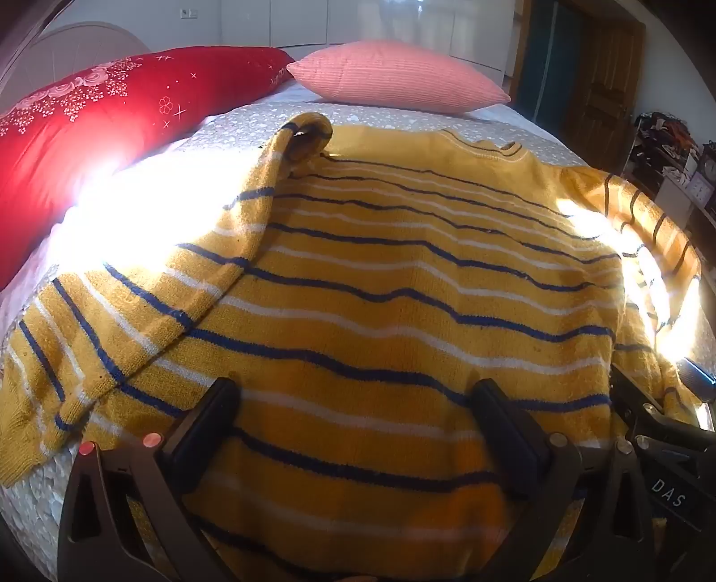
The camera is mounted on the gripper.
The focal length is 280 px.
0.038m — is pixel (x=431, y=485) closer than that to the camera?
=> no
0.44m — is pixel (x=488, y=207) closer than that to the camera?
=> yes
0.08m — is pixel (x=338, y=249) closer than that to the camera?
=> no
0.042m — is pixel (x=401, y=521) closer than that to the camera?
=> no
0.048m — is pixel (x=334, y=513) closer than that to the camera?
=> no
